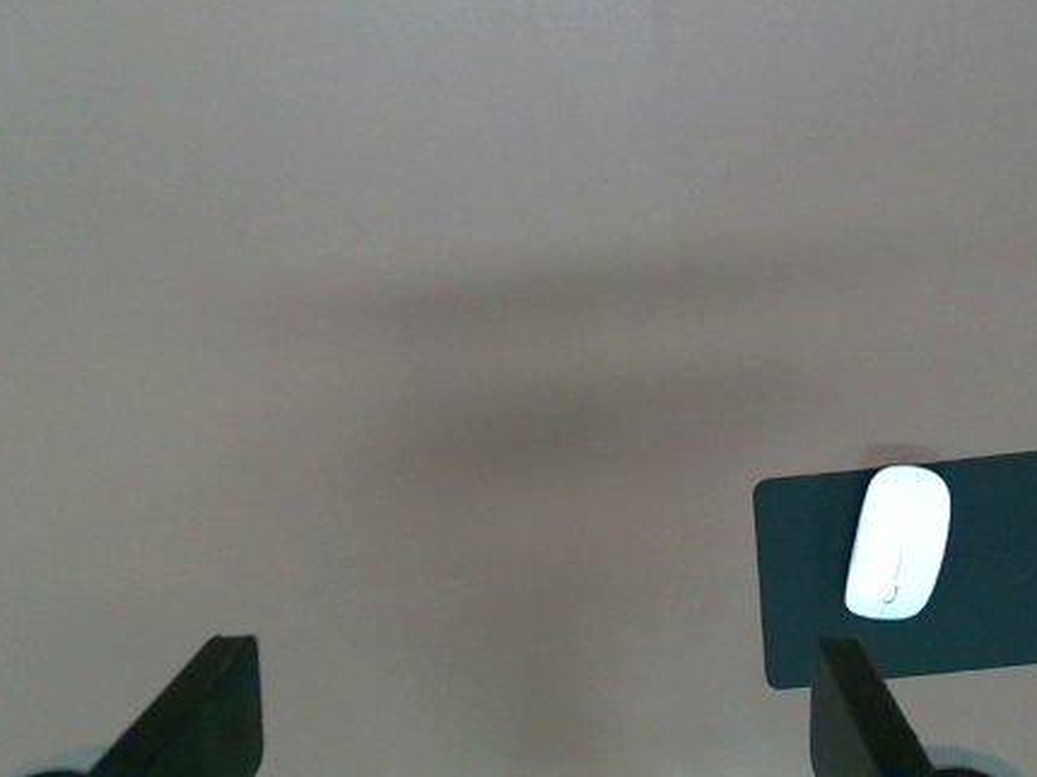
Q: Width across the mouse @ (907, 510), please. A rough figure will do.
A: Just about 0.06 m.
